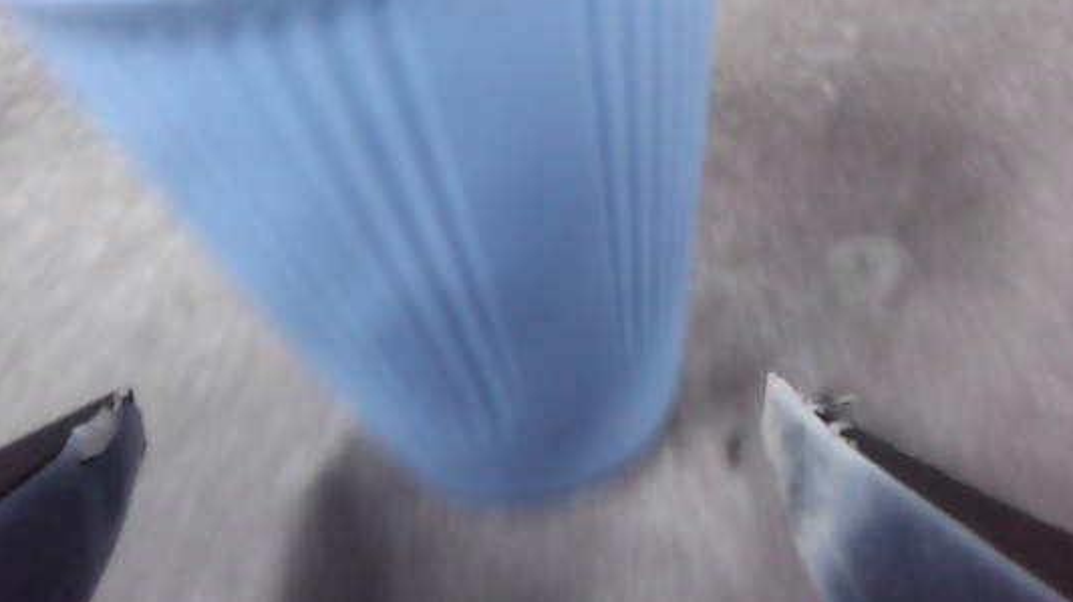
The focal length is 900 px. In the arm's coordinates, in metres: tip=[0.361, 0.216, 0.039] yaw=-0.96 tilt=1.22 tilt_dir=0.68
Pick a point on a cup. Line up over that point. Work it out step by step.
Cup: at (409, 143)
Going straight down, the gripper lands at: (478, 468)
Error right in the image ≈ 0.008 m, ignoring height (the point only appears left of the landing spot because of the viewpoint)
Error up in the image ≈ -0.019 m, ignoring height (the point only appears above the landing spot because of the viewpoint)
Image right, in the arm's axes = (cos(yaw), sin(yaw)) = (cos(-0.96), sin(-0.96)) = (0.574, -0.819)
Image up, in the arm's axes = (-sin(yaw), cos(yaw)) = (0.819, 0.574)
Move = error right * image right + error up * image up = 0.008 * (0.574, -0.819) + (-0.019) * (0.819, 0.574) = (-0.011, -0.017) m
Goal = tip + move = (0.361, 0.216) + (-0.011, -0.017) = (0.350, 0.199) m
Length of the move = sqrt((-0.011)^2 + (-0.017)^2) = 0.02025 m
Lined up before moving (within 0.02 m)? 0.02025 >= 0.02, so no
